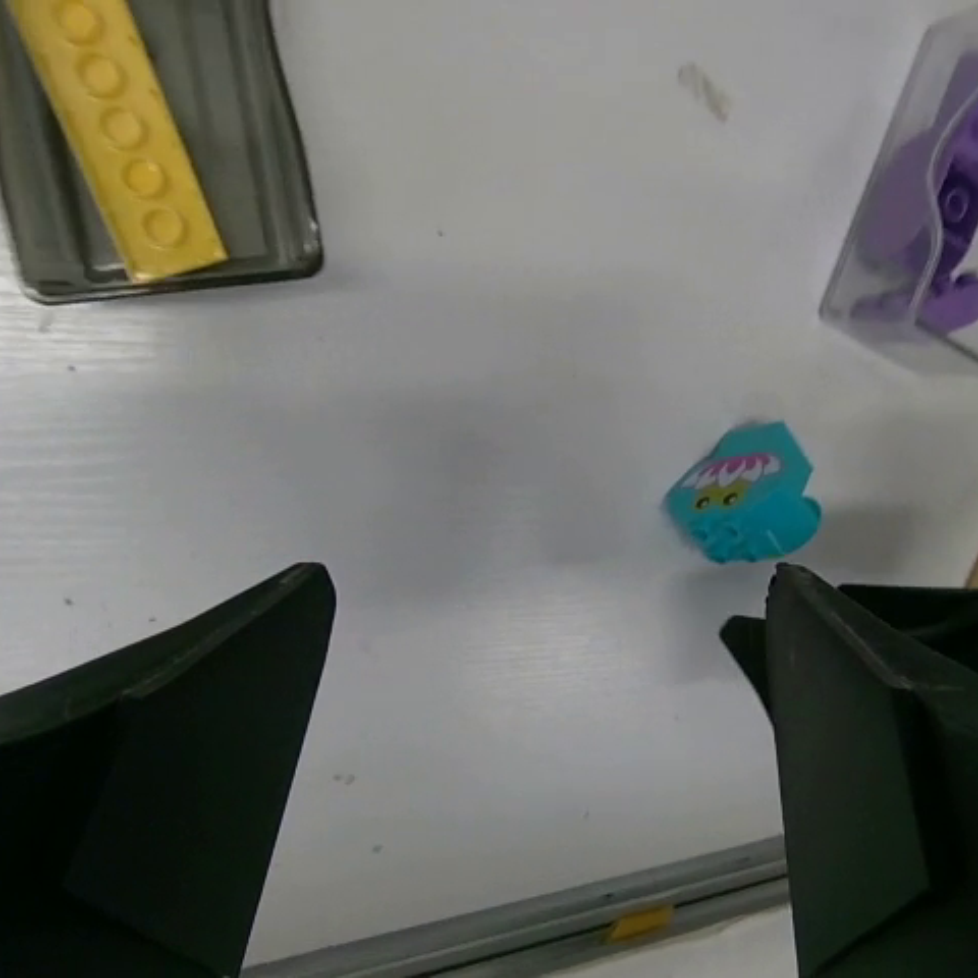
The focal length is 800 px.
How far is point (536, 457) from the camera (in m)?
0.350
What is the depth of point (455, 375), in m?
0.329
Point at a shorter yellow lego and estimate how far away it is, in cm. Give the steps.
Pixel: (92, 62)
Opposite edges: (72, 148), (168, 108)
Size in the image = √((168 − 72)² + (148 − 108)²) = 104 px
Physical size ≈ 3.1 cm
Distance from the camera = focal length × physical size / size in the image = 800 × 3.1 / 104 = 23.8 cm
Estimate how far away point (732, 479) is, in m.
0.354
